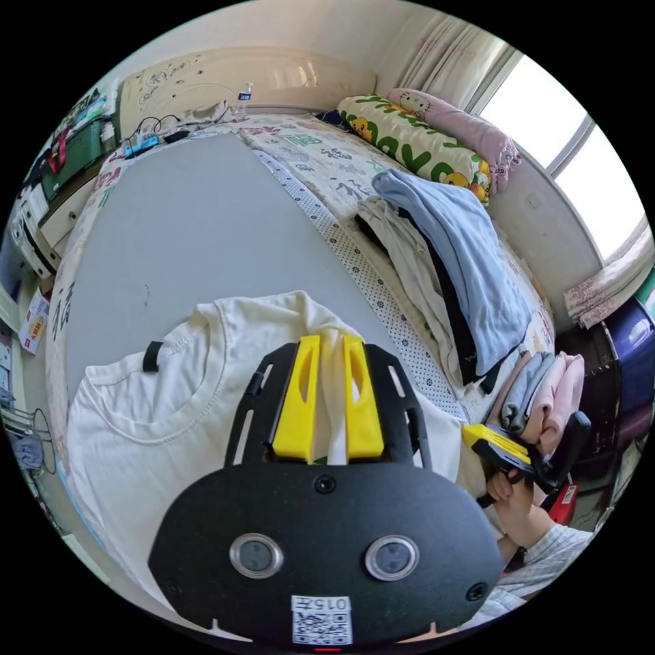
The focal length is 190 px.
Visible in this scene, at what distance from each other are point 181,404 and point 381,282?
30.4cm

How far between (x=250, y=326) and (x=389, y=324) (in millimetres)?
181

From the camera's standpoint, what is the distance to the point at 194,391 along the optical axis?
0.157 m

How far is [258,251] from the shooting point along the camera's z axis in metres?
0.242

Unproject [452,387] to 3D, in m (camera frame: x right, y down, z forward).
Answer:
(0.187, 0.081, 0.251)

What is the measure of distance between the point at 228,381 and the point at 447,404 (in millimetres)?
286

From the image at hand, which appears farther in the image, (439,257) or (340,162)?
(340,162)

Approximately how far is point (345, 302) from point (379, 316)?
5.2 cm

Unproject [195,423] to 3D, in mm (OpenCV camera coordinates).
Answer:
(-131, 86, 146)

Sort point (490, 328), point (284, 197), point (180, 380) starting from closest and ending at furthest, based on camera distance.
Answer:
1. point (180, 380)
2. point (490, 328)
3. point (284, 197)

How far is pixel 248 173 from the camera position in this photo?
1.058ft

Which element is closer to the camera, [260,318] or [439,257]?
[260,318]

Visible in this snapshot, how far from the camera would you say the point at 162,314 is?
6.87 inches

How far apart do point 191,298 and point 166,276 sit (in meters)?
0.061

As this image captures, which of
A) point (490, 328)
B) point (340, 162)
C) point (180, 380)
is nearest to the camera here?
point (180, 380)

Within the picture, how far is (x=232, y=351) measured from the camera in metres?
0.178

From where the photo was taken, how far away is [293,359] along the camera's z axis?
0.100 meters

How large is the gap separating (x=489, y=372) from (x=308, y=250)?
38.9cm

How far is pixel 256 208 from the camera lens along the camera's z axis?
27.8 cm

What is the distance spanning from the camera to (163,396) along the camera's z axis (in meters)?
0.144

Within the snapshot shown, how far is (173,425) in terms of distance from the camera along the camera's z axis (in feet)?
0.450

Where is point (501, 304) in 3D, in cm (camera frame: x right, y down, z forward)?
(28.9, -5.0, 24.4)
